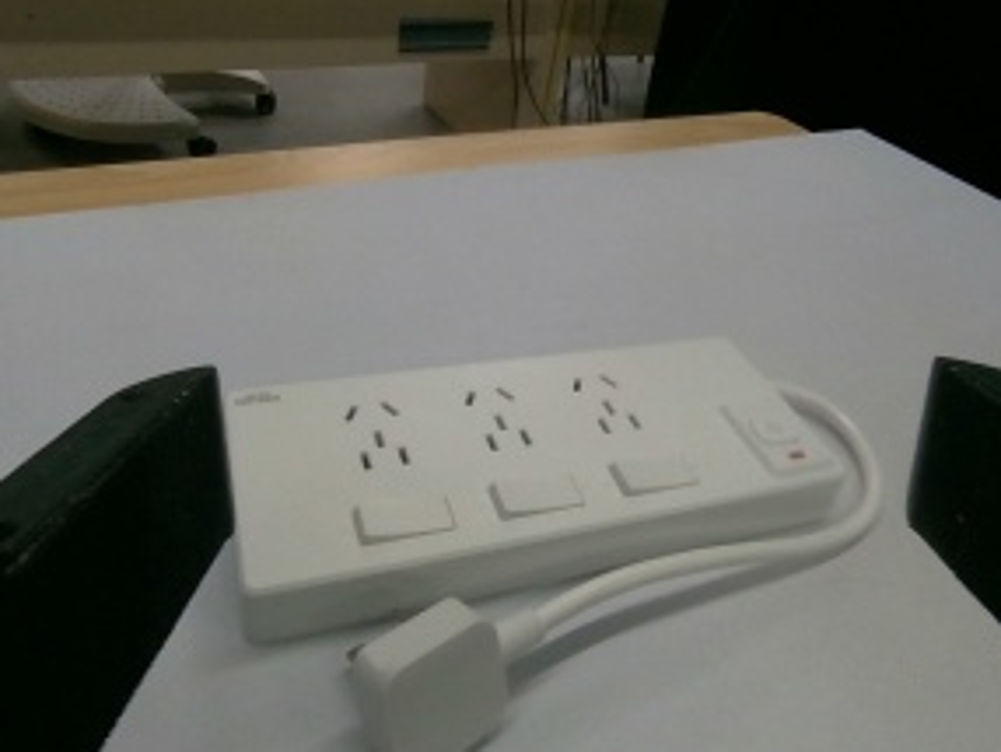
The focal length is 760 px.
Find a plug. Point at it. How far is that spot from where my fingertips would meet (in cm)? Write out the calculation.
Where the fingertips would meet: pixel (555, 400), depth ≈ 11.4 cm
Plug: pixel (432, 683), depth ≈ 18.8 cm
Ahead = object depth − fingertip depth = 18.8 − 11.4 = 7.4 cm
Right of the fingertips ≈ -2.4 cm
Down from the fingertips ≈ 7.5 cm
Straight-line distance = √(ahead² + right² + down²) = √(7.4² + (-2.4)² + 7.5²) = 10.8 cm
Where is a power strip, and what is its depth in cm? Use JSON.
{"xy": [477, 480], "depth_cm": 24.9}
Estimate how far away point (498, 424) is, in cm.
27.1
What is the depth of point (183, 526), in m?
0.086
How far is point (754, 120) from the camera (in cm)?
71.5
